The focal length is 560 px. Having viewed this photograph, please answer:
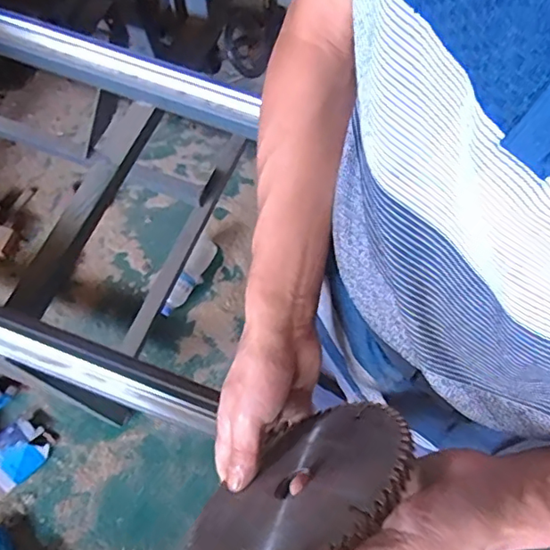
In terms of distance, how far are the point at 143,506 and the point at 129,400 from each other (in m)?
0.695

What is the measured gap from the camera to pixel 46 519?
4.024 ft

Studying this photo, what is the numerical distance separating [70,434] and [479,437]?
43.39 inches

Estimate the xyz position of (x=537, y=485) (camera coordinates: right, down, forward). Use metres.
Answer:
(0.150, 0.120, 0.315)

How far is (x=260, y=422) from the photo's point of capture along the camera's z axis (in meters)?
0.413

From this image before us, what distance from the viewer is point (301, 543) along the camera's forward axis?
0.327m

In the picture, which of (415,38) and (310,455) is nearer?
(415,38)

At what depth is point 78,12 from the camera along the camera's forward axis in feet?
3.798

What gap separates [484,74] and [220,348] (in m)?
1.221

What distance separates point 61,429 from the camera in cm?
129.9

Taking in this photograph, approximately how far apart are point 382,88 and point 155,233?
1.288 meters

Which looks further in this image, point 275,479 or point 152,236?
point 152,236

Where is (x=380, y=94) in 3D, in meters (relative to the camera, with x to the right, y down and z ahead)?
(0.055, -0.093, 0.290)

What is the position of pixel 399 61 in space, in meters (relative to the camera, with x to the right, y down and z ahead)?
(0.061, -0.105, 0.275)

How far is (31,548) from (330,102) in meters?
1.199

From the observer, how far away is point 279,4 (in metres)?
1.255

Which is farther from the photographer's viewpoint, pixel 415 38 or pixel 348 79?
pixel 348 79

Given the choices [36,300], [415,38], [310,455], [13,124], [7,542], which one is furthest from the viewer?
[13,124]

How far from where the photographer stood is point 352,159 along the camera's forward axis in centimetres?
39.3

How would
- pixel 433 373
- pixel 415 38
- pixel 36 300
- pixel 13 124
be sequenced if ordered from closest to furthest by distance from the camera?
pixel 415 38, pixel 433 373, pixel 36 300, pixel 13 124

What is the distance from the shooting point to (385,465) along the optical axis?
13.65 inches

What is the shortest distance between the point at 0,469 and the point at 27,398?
0.538ft

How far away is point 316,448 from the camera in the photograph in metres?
0.407
